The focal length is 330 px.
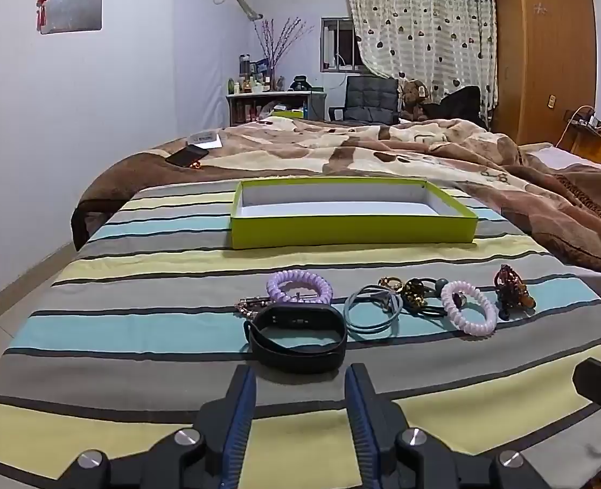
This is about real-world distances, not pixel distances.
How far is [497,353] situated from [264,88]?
289.2cm

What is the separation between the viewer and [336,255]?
32.0cm

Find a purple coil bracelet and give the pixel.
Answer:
[299,286]

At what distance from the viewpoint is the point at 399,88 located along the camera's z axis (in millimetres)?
2422

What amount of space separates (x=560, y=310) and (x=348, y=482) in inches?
10.09

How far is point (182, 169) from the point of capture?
90.2cm

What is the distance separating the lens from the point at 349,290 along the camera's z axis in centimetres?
26.9

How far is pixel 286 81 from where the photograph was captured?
2.779 metres

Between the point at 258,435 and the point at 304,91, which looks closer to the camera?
the point at 258,435

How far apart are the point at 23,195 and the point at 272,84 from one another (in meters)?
2.254

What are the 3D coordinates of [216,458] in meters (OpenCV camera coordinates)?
(-0.020, 0.050, 0.065)

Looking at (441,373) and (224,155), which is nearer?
(441,373)

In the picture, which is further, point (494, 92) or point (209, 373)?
point (494, 92)

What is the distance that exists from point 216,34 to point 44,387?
2.811 meters

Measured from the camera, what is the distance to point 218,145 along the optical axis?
1.103 meters

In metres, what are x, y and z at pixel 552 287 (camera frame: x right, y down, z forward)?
(0.264, 0.035, 0.270)

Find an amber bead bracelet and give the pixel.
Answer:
(510, 287)

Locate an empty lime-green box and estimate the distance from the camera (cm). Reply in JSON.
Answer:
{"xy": [351, 230], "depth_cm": 33.8}

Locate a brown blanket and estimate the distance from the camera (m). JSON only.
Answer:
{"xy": [545, 176], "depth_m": 0.909}

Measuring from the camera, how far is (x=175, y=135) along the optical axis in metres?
2.080

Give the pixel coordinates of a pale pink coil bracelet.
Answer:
[469, 308]

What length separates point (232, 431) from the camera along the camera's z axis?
0.251 feet

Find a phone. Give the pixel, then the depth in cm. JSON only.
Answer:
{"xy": [187, 155], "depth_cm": 99.3}
